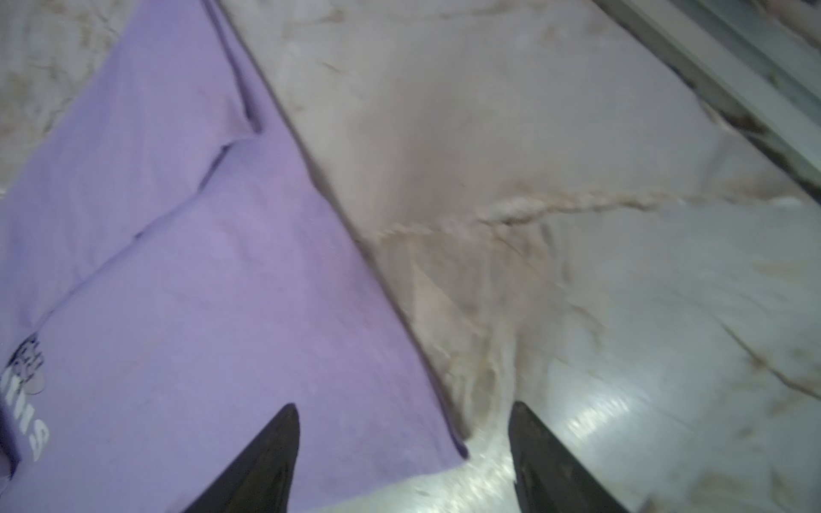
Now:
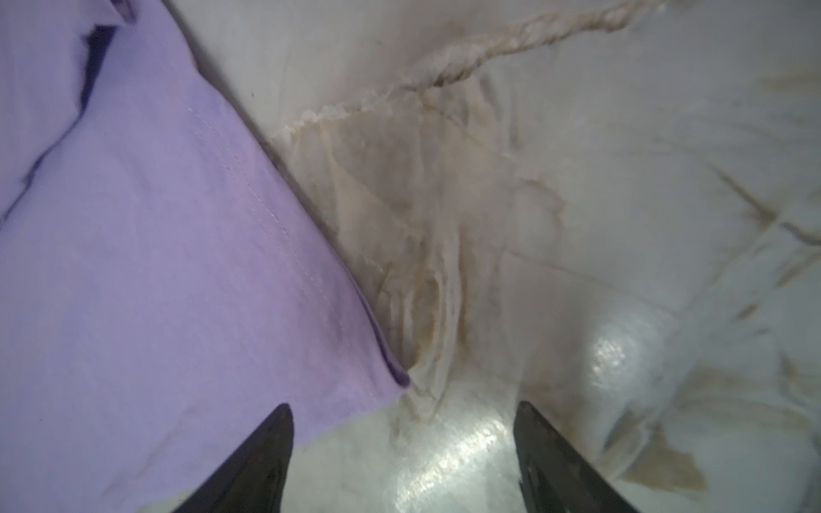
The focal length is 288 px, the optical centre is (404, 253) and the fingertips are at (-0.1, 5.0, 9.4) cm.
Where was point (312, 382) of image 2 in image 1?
[379, 442]
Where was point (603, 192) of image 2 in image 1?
[634, 325]
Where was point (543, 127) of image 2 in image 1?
[589, 269]
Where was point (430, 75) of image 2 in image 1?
[501, 216]
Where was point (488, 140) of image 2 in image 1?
[545, 272]
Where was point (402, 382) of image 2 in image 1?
[464, 454]
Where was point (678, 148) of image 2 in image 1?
[692, 301]
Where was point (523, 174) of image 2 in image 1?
[571, 301]
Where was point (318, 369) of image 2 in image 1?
[386, 431]
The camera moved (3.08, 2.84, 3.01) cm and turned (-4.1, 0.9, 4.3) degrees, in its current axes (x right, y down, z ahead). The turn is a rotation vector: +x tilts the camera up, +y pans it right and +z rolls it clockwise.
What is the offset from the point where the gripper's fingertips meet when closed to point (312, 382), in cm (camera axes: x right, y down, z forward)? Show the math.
Same point in image 1: (379, 442)
Lens distortion: small
Without the rotation = (379, 442) rotated by (4.1, -0.9, -4.3) degrees = (389, 415)
Parallax in x = 389 − 312 = 77 px
Pixels from centre = 389 − 404 = -15 px
Depth = (focal length × move right − pixels from centre × move ahead) ÷ parallax = (288 × 3.08 − (-15) × 3.01) ÷ 77 = (887.04 − (-45.15)) ÷ 77 = 932.19 ÷ 77 = 12.1 cm
Right of the camera ≈ -3.9 cm
Down from the camera ≈ 5.1 cm
Offset = (right, down, depth) − fingertips = (-3.9, 5.1, 12.1) − (-0.1, 5.0, 9.4) = (-3.8, 0.1, 2.7) cm
Between the fingers? no
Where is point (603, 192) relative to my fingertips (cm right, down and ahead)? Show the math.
Same point in image 1: (634, 325)
Lens distortion: small, but non-square pixels can throw off triangulation
Depth ≈ 8.5 cm
Right of the camera = (x − centre x) × depth ÷ focal length = (603 − 404) × 8.5 ÷ 288 = 5.9 cm
Down from the camera = (y − centre y) × depth ÷ focal length = (192 − 253) × 8.5 ÷ 288 = -1.8 cm
Offset = (right, down, depth) − fingertips = (5.9, -1.8, 8.5) − (-0.1, 5.0, 9.4) = (6.0, -6.8, -0.9) cm
Between the fingers? no
